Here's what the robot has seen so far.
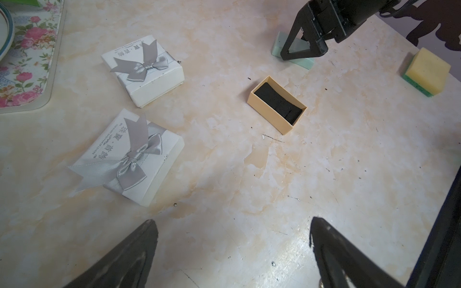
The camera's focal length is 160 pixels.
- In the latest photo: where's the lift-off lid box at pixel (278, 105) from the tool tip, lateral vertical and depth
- right by 7.1cm, up by 1.7cm, forward by 18.2cm
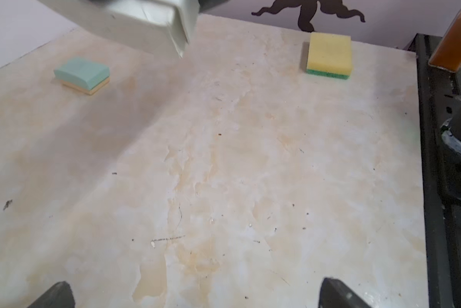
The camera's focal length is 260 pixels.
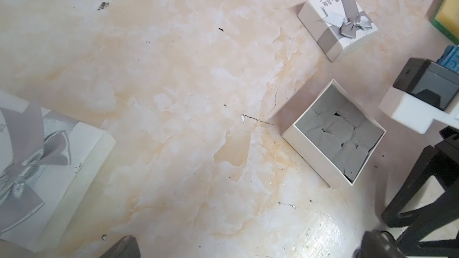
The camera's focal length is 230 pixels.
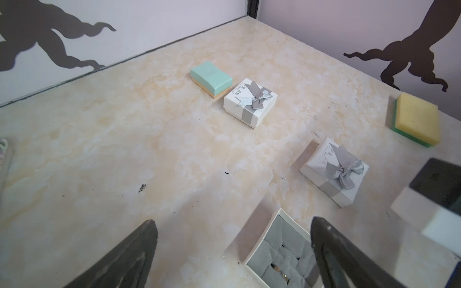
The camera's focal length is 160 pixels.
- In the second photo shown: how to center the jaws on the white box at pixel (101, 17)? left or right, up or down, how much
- left by 3.9cm, up by 8.5cm
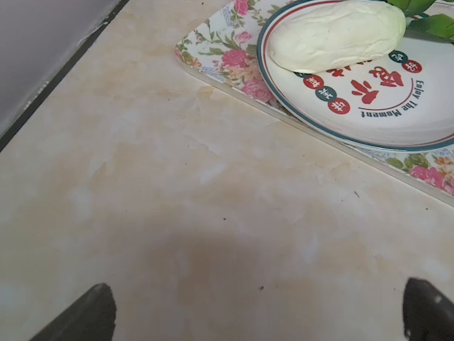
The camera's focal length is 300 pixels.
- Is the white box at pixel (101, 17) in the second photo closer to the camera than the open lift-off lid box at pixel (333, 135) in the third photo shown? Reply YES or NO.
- YES
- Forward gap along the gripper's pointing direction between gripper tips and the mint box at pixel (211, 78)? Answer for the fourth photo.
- 28.3cm
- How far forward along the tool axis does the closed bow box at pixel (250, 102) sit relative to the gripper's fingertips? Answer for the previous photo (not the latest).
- 22.0cm
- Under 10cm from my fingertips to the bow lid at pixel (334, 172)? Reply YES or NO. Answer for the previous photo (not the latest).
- NO
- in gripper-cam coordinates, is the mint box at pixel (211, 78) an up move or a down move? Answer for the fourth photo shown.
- up
